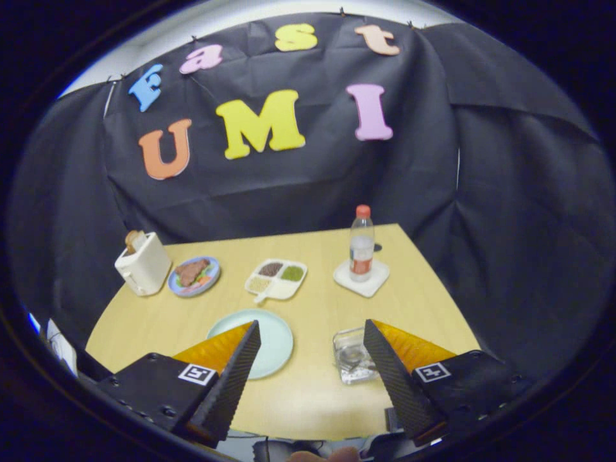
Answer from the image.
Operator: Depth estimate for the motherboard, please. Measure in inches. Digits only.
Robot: not visible
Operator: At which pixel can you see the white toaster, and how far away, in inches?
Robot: (143, 263), 19.4 inches
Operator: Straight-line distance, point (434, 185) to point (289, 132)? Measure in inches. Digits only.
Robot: 27.7
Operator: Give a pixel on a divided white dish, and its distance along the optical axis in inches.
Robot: (276, 279), 22.6 inches
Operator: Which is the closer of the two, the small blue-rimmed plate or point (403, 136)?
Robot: small blue-rimmed plate
